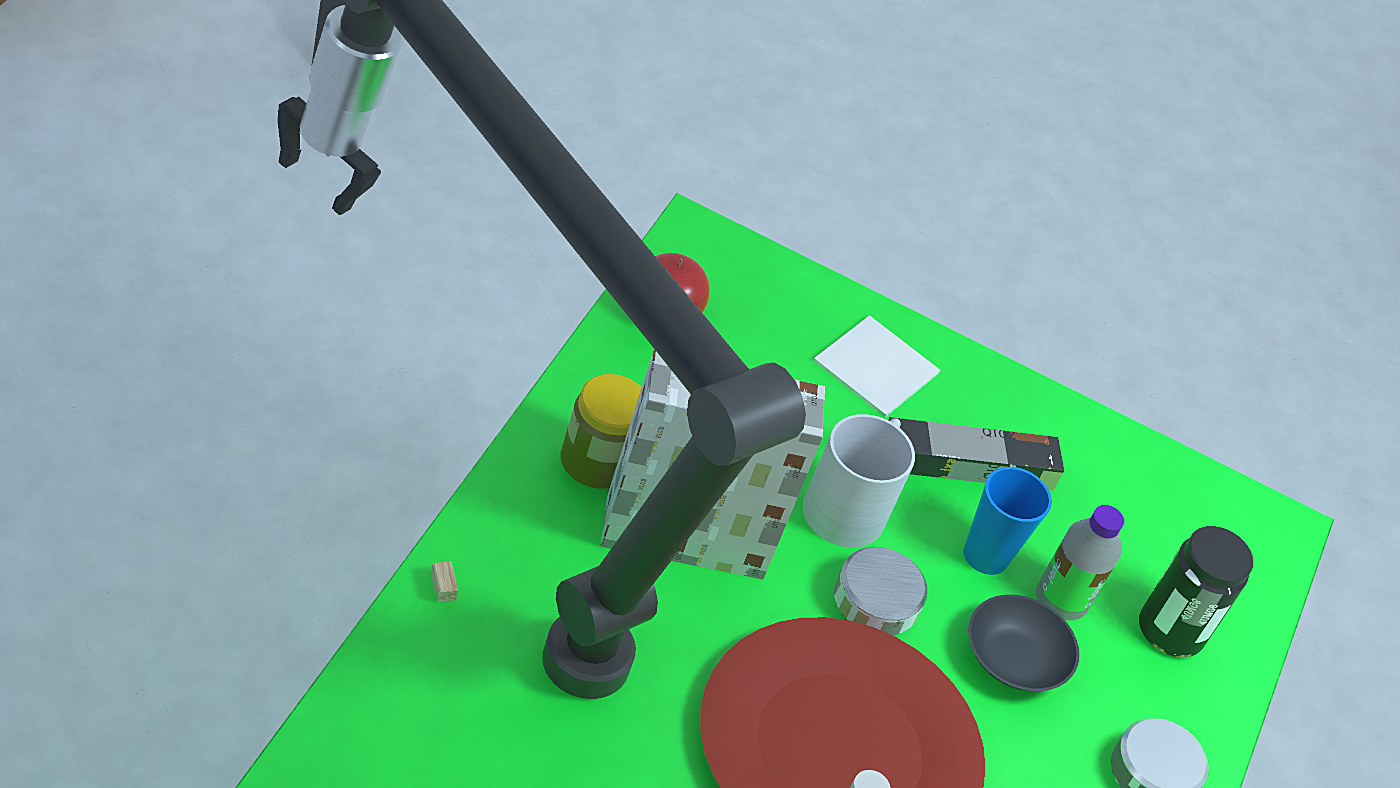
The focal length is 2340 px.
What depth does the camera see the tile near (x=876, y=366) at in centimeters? around 244 cm
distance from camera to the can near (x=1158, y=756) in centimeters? around 215 cm
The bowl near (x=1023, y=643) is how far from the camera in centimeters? around 224 cm
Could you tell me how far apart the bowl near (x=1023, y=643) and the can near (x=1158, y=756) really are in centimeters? around 17 cm
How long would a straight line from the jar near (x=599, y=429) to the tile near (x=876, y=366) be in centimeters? around 38 cm
